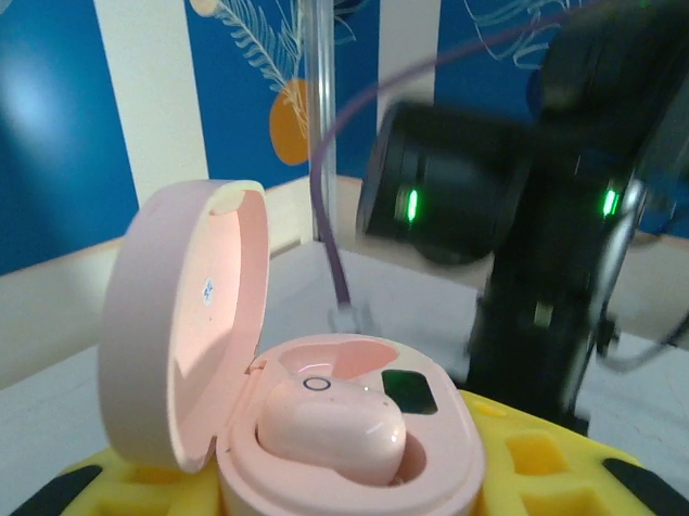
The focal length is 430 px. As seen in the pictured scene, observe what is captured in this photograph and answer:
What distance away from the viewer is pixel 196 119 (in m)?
0.647

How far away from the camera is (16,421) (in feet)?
1.489

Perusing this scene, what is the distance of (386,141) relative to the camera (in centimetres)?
17.2

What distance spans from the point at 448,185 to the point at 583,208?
60 mm

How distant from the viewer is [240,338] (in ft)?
0.306

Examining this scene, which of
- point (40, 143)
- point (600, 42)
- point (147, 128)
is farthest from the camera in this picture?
point (147, 128)

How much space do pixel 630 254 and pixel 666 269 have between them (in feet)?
0.159

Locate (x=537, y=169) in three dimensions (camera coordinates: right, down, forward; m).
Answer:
(0.081, -0.037, 0.179)

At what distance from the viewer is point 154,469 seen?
0.061m

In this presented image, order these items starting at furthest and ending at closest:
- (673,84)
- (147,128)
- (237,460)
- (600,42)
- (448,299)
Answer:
1. (448,299)
2. (147,128)
3. (600,42)
4. (673,84)
5. (237,460)

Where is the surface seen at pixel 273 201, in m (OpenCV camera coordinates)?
(-0.137, -0.110, 0.828)

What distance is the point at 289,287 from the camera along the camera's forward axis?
28.36 inches

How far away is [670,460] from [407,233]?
16.44 inches

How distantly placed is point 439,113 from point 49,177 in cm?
51.7

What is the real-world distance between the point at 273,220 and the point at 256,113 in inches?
8.09

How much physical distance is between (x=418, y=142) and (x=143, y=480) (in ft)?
0.484

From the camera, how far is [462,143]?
0.172 meters

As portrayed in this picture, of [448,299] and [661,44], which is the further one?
[448,299]

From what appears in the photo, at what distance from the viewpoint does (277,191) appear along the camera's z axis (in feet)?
2.724

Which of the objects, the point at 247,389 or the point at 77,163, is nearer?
the point at 247,389

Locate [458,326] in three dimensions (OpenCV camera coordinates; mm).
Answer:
(164, 99, 613)

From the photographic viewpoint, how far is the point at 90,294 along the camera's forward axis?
57.8cm
